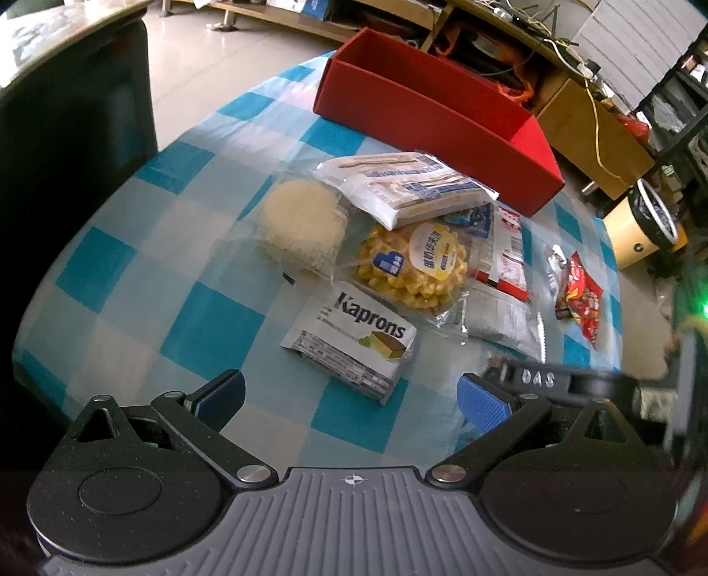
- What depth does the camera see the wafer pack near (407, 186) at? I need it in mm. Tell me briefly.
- Somewhere near 233mm.
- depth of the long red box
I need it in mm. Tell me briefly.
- The depth is 281mm.
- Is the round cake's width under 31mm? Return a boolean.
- false
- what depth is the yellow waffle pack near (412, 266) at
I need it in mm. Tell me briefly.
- Looks like 214mm.
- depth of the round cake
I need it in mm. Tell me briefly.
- The camera is 198mm from the round cake.
